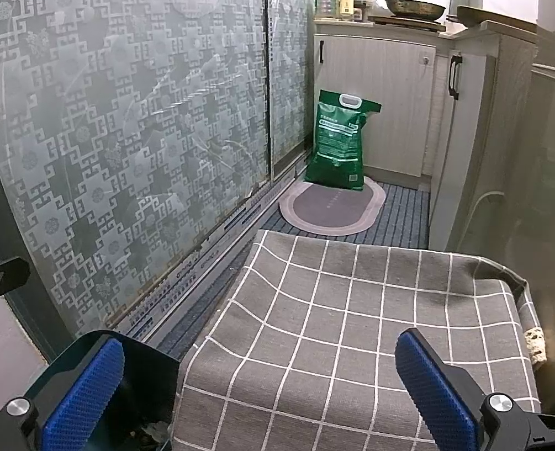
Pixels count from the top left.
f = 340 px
**How far does the bin at pixel (149,383) sit from the spot at (64,357)?
Options: 151 mm | 213 mm**
151 mm

**The grey checked cloth at pixel (342,333) — depth?
Options: 270 mm | 190 mm**
270 mm

**How far is the spot at (41,29) located from the grey checked cloth at pixel (342,333)?
Options: 990 mm | 557 mm | 313 mm | 176 mm**
557 mm

**Which is the more distant of the bin at pixel (149,383) and the spot at (228,433)?
Options: the spot at (228,433) | the bin at pixel (149,383)**
the bin at pixel (149,383)

**Estimate how far from the lens the spot at (327,181) is.
Options: 850 mm | 486 mm | 1488 mm | 2602 mm**
1488 mm

**Let me check the distance from the spot at (489,225) to the spot at (327,181).
Options: 1467 mm | 970 mm**
970 mm

**Distance of the spot at (489,225) from the lens?
Options: 823 mm | 553 mm**
553 mm

**From the camera's point of view, is the spot at (41,29) more than 100 mm away?
Options: Yes | No**
Yes

